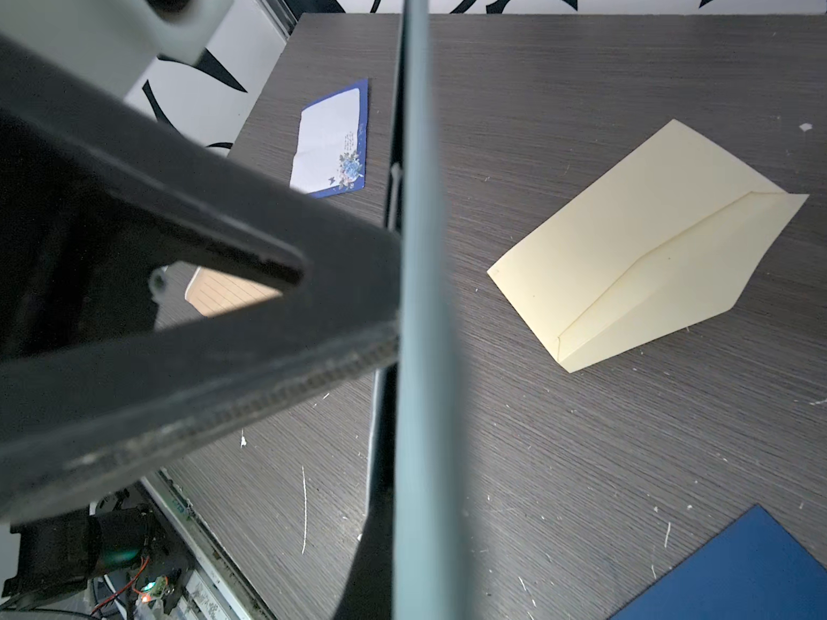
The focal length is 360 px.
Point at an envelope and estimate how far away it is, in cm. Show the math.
Pixel: (641, 260)
Edge pixels: (600, 177), (711, 316)
Size in the image = √((711 - 600)² + (316 - 177)²) = 178 px
Actual size ≈ 15.0 cm
Distance from the camera = focal length · actual size / size in the image = 360 · 15.0 / 178 = 30.3 cm
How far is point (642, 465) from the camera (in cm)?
27.6
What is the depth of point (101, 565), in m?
0.390
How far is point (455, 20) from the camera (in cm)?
49.3
